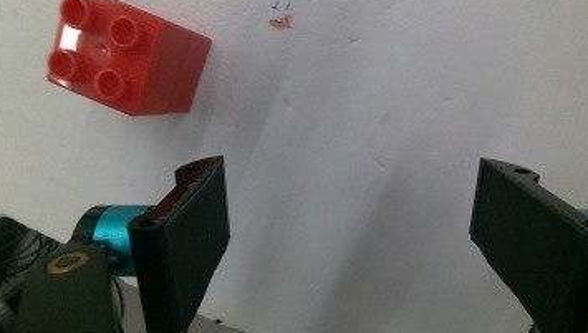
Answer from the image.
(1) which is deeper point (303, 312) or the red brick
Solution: Point (303, 312)
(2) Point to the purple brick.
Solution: Not in the image
